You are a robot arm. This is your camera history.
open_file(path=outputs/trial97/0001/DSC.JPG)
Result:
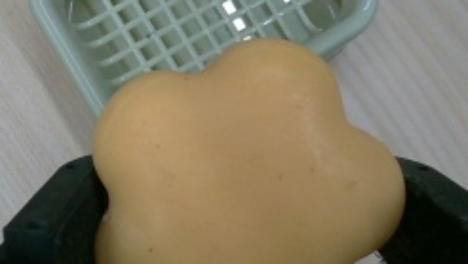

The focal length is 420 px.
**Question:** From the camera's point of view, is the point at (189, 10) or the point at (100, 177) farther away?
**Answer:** The point at (189, 10).

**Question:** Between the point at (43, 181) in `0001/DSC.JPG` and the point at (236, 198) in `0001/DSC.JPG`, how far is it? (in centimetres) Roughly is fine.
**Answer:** 13cm.

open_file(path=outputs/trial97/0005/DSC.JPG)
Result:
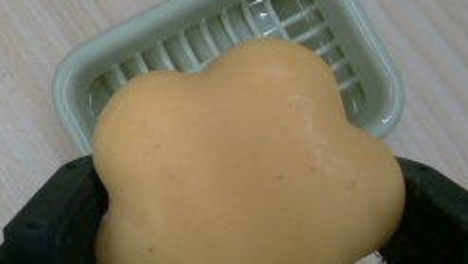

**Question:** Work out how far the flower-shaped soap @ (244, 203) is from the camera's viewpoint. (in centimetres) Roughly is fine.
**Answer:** 7cm.

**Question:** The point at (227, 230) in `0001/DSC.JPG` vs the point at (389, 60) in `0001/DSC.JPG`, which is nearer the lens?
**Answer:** The point at (227, 230) in `0001/DSC.JPG`.

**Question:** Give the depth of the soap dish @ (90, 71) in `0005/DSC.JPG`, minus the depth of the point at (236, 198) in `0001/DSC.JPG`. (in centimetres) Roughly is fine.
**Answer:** 8cm.

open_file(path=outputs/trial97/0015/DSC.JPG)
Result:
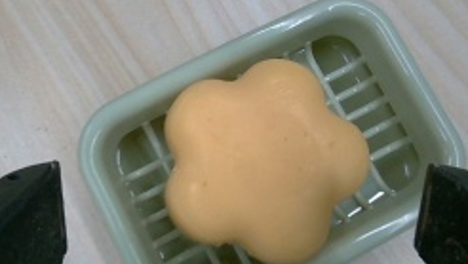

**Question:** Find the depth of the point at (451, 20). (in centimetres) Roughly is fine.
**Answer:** 19cm.

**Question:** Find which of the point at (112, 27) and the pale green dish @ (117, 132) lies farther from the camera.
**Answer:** The point at (112, 27).

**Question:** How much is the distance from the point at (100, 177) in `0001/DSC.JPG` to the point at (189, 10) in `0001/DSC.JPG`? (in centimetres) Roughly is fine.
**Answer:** 11cm.

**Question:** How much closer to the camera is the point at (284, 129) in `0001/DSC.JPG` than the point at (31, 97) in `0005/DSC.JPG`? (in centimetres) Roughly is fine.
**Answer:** 10cm.

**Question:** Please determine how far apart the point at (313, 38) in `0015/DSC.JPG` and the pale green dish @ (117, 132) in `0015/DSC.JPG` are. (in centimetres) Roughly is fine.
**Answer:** 8cm.

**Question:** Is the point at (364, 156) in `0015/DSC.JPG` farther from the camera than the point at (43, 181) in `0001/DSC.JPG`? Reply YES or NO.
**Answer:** NO.

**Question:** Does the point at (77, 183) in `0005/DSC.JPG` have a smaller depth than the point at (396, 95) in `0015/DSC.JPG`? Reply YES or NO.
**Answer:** YES.

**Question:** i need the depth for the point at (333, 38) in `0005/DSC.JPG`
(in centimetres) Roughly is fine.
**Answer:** 18cm.

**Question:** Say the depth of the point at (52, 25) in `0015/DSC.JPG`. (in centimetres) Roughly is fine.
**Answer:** 18cm.

